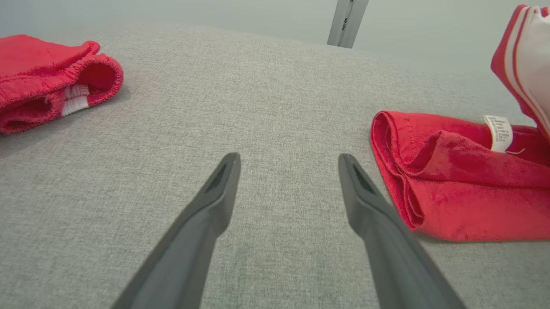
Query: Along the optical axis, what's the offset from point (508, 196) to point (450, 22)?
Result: 44.7 cm
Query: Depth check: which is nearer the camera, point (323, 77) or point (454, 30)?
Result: point (323, 77)
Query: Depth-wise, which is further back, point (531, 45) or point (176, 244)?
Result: point (531, 45)
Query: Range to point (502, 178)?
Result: 17.7 cm
